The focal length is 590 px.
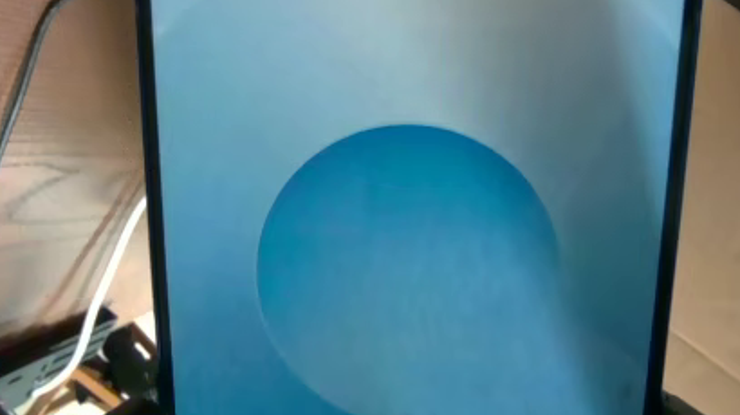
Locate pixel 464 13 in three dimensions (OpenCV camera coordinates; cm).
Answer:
(1.2, -2.5, 7.5)

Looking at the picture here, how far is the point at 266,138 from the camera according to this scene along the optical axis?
0.081m

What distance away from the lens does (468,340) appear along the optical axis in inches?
3.28

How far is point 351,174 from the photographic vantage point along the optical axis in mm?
81

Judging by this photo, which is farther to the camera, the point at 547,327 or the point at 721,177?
the point at 721,177

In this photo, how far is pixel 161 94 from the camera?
0.081 metres

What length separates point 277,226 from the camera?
0.083 m

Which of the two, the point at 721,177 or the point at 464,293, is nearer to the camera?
the point at 464,293

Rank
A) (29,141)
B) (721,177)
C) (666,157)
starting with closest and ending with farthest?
(666,157) < (29,141) < (721,177)

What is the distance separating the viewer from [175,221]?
8.4 cm

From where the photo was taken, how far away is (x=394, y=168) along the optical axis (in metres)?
0.080

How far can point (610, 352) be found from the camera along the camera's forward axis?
8.2 cm

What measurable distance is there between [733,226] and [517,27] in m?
0.849

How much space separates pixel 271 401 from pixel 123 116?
454 mm

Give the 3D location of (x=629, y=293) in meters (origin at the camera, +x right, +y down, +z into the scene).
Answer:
(0.037, 0.012, 0.080)

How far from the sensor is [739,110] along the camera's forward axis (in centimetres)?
75.6

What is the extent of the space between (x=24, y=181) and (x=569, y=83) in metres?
0.455

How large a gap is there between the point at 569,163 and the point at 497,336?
0.027m

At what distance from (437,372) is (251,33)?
5.4 centimetres

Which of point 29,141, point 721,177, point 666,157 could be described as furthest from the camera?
point 721,177

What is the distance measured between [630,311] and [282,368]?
0.051 metres

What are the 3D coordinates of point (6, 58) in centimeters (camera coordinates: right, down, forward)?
(-21.1, -8.7, 35.6)
